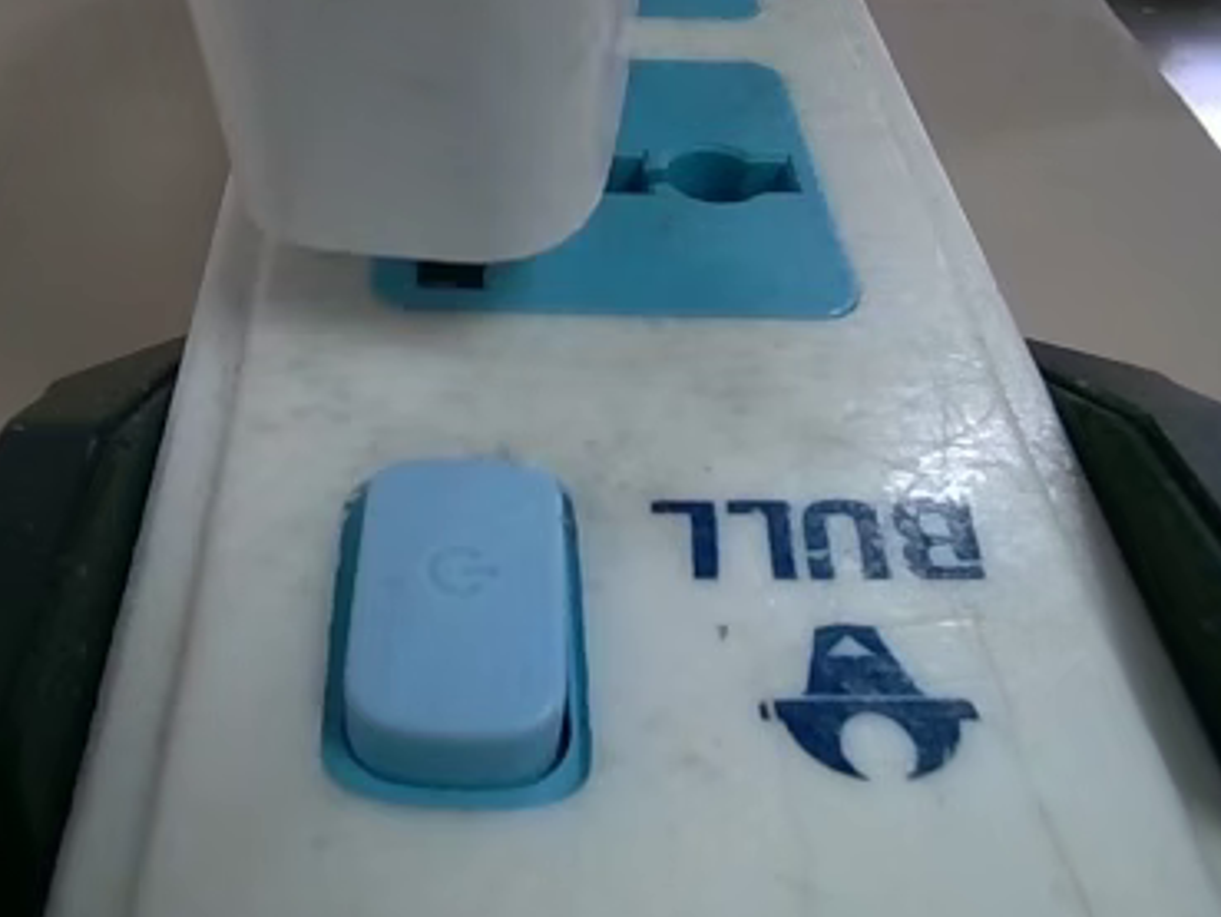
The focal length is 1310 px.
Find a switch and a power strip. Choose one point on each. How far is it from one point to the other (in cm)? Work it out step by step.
Switch: at (458, 617), depth: about 6.5 cm
Power strip: at (822, 448), depth: about 7.7 cm
Gap in the image plane: about 2.3 cm
Depth gap = 7.7 - 6.5 = 1.2 cm
Distance = sqrt(gap in the image plane^2 + depth gap^2) = sqrt(2.3^2 + 1.2^2) = 2.6 cm
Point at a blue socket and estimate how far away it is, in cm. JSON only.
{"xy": [723, 183], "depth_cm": 10.1}
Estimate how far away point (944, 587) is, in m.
0.070
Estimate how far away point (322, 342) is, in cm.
8.2
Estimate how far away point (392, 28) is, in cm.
7.2
